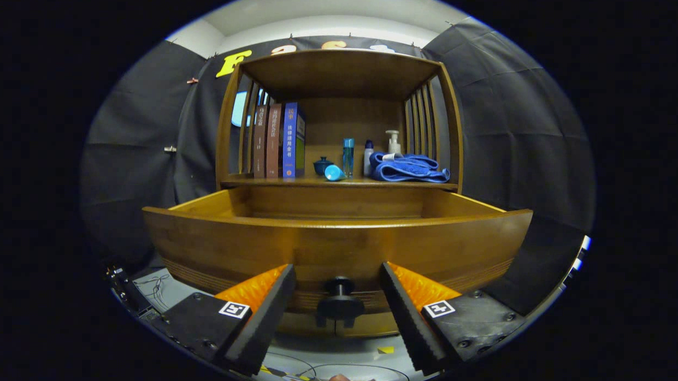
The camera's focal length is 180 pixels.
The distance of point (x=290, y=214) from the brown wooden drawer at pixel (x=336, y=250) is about 12 inches.
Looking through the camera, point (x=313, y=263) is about 5 inches away.
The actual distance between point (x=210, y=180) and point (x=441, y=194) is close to 50 inches.
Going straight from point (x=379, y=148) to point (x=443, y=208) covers 16 inches.
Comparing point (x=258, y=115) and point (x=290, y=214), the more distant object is point (x=258, y=115).
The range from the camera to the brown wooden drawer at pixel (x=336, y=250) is 5 inches.
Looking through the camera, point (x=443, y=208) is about 13 inches away.
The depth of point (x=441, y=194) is 14 inches.
